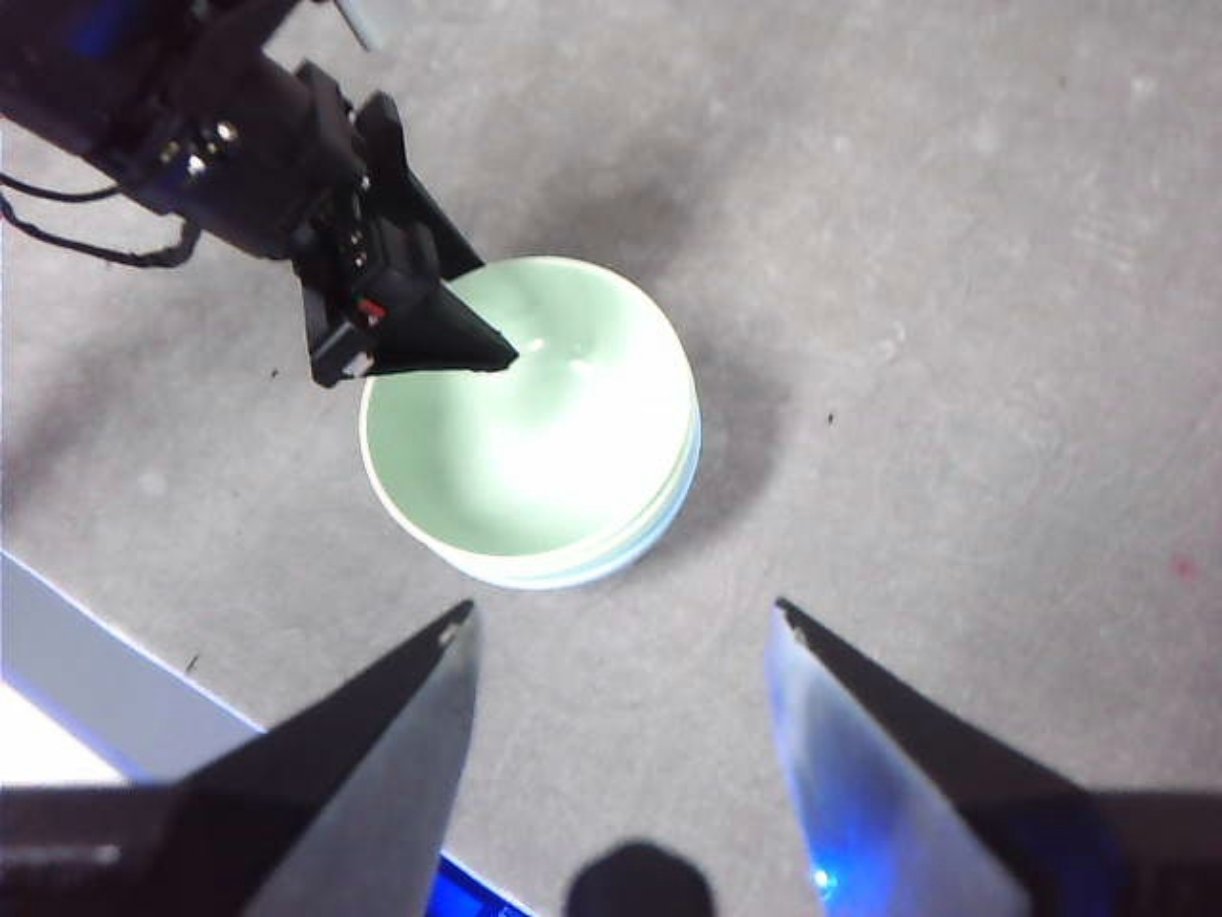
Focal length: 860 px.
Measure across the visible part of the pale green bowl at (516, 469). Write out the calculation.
True size ≈ 13.5 cm
Edges: (426, 541), (639, 291)
Size in the image = √((639 - 426)² + (541 - 291)²) = 328 px
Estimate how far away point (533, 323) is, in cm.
39.5
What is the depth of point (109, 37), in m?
0.236
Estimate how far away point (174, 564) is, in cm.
43.9
